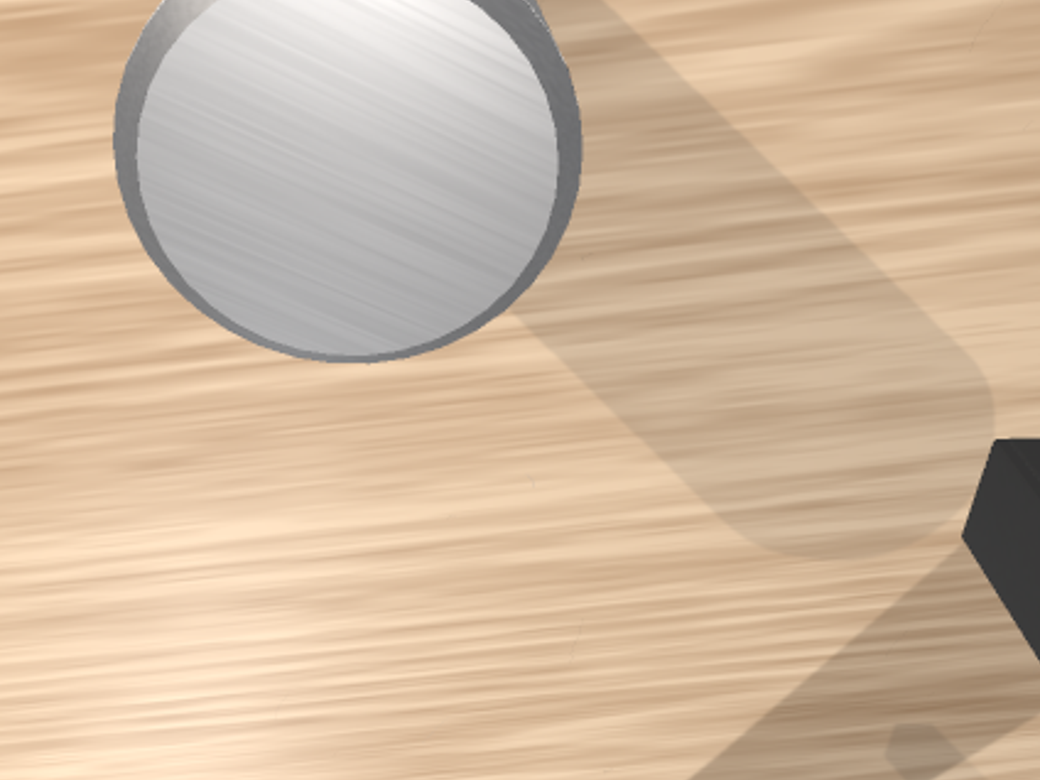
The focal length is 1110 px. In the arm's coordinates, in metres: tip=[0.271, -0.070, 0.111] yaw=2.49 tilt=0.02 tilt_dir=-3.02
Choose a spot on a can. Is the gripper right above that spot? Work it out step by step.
Can: pixel (349, 109)
Going straight down, the gripper lands at: (399, 206)
Gap right in the picture ≈ -0.007 m
Gap up in the picture ≈ 0.014 m
Picture right, in the arm's axes = (cos(yaw), sin(yaw)) = (cos(2.49), sin(2.49)) = (-0.795, 0.606)
Picture up, in the arm's axes = (-sin(yaw), cos(yaw)) = (-0.606, -0.795)
Move = gap right * picture right + gap up * picture up = -0.007 * (-0.795, 0.606) + 0.014 * (-0.606, -0.795) = (-0.003, -0.015) m
Target = tip + move = (0.271, -0.070) + (-0.003, -0.015) = (0.268, -0.085) m
Length of the move = sqrt((-0.003)^2 + (-0.015)^2) = 0.015 m
Lined up (within 0.02 m)? 0.015 < 0.02, so yes
